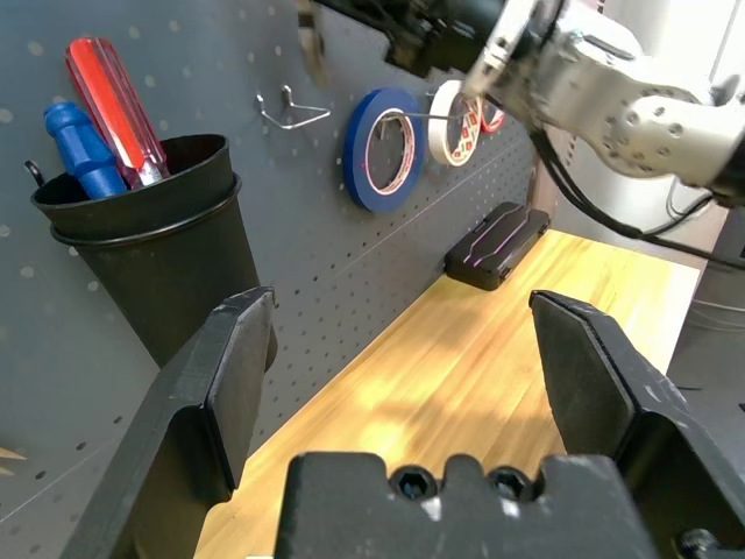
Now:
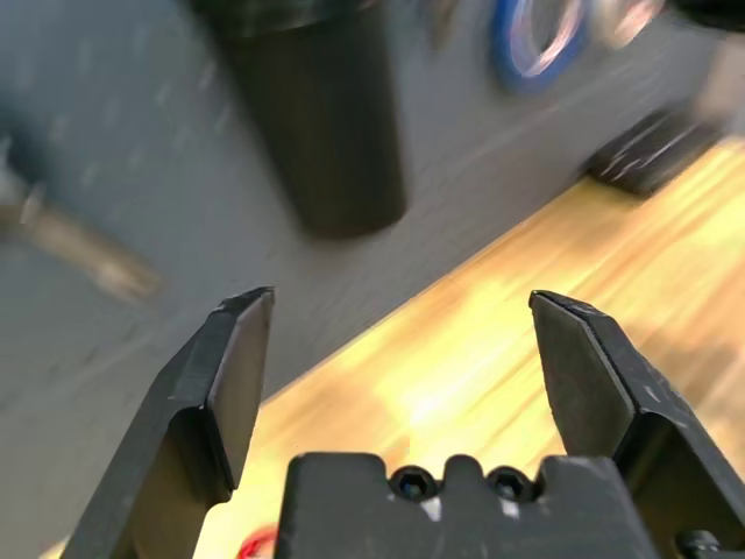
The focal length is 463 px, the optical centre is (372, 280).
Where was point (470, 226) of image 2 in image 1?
[349, 329]
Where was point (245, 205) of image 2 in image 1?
[119, 352]
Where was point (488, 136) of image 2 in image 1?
[354, 251]
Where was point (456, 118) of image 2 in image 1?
[323, 241]
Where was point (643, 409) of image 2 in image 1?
on the gripper
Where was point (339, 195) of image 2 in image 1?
hidden
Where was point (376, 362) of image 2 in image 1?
[269, 478]
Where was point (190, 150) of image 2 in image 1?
[57, 311]
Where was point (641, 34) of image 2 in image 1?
[472, 154]
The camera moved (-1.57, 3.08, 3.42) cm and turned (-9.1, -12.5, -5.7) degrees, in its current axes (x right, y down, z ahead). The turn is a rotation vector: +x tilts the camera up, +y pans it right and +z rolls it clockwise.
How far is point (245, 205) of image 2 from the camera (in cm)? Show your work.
In image 1: (119, 352)
Lens distortion: small
Without the rotation = (119, 352) rotated by (9.1, 12.5, 5.7) degrees = (238, 256)
Shift in y = 256 - 205 = 51 px
Pixels from centre = 256 - 280 = -24 px
Depth = (focal length * move down - pixels from centre * move ahead) / shift = (463 * 3.08 - (-24) * 3.42) / 51 = (1426.04 - (-82.08)) / 51 = 1508.12 / 51 = 29.6 cm
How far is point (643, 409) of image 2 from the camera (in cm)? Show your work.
In image 1: it moves with the camera, so can't triangulate
Depth by eye ~ 7.7 cm
